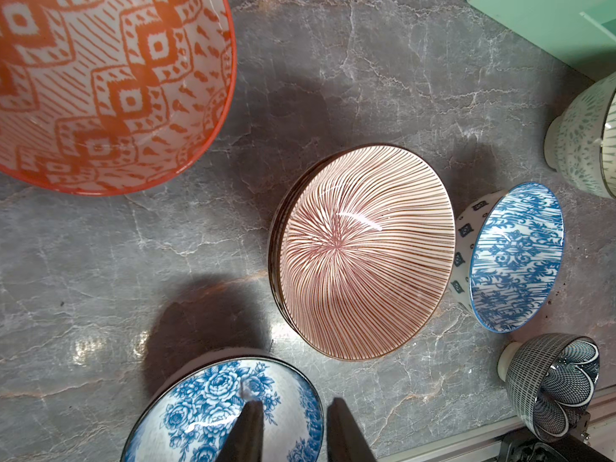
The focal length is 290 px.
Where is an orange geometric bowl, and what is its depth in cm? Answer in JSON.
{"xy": [82, 92], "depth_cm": 14.9}
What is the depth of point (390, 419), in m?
0.294
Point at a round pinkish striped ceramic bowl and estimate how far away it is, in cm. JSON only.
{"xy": [363, 228], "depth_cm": 20.3}
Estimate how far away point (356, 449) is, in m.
0.071
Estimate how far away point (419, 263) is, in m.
0.192
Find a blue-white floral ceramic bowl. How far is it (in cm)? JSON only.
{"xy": [177, 437], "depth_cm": 19.4}
